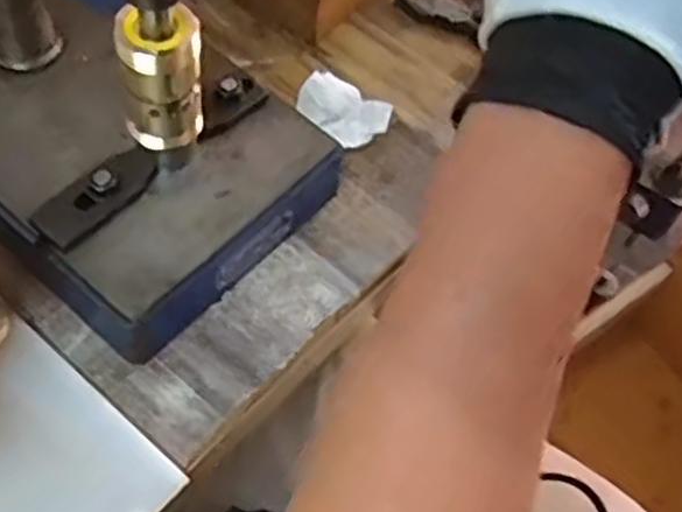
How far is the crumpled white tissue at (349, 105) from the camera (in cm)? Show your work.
Opposite edges: (299, 88), (385, 133)
Physical span ≈ 6.4 cm
Span in the image = √((385 - 299)² + (133 - 88)²) = 97 px
Focal length ≈ 860 px
Depth = focal length × physical span / span in the image = 860 × 6.4 / 97 = 56.7 cm
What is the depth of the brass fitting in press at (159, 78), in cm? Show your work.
Opposite edges: (154, 14), (159, 155)
Physical span ≈ 7.5 cm
Span in the image = √((159 - 154)² + (155 - 14)²) = 141 px
Depth = focal length × physical span / span in the image = 860 × 7.5 / 141 = 45.7 cm
